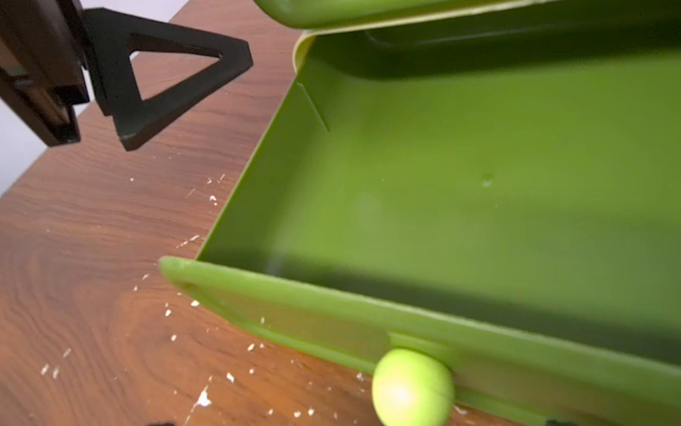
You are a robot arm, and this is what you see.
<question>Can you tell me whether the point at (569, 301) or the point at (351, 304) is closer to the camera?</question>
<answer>Looks like the point at (351, 304).</answer>
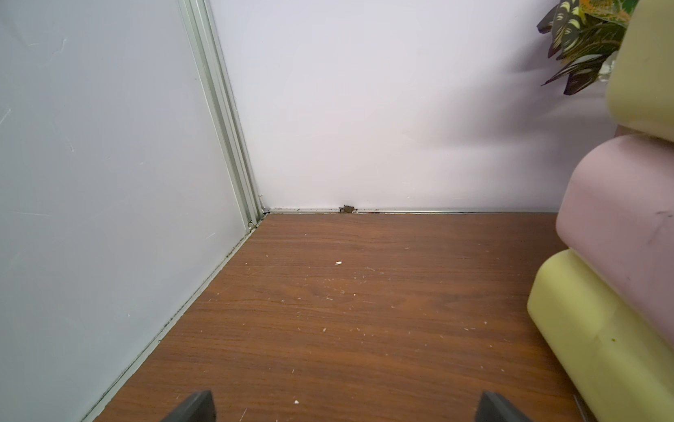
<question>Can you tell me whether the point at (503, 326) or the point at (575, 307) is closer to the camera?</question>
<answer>Looks like the point at (575, 307).</answer>
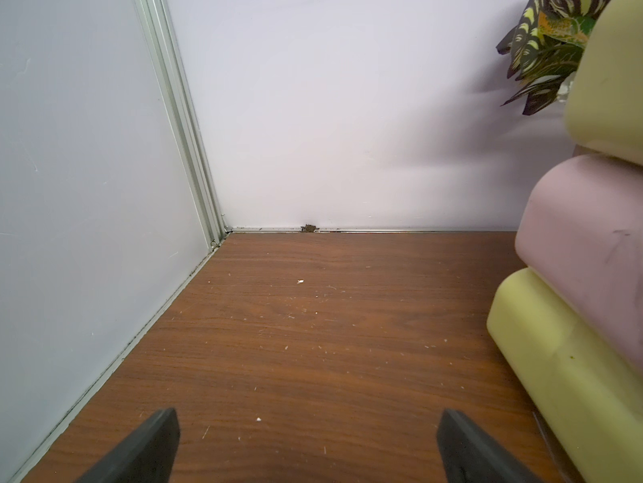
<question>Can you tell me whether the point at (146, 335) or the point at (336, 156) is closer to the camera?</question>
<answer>Looks like the point at (146, 335).</answer>
